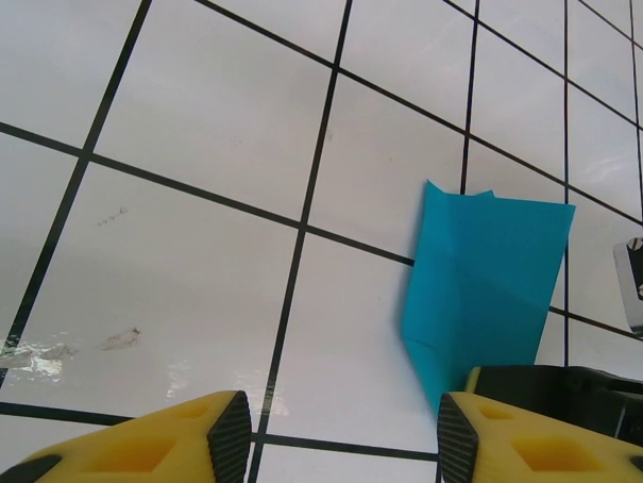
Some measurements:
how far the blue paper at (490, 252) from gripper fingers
Measured from the fingertips, the blue paper is 193 millimeters away.
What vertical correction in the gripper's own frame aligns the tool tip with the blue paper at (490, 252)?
The up/down move of the end effector in its own frame that lines it up with the blue paper at (490, 252) is 40 millimeters down.
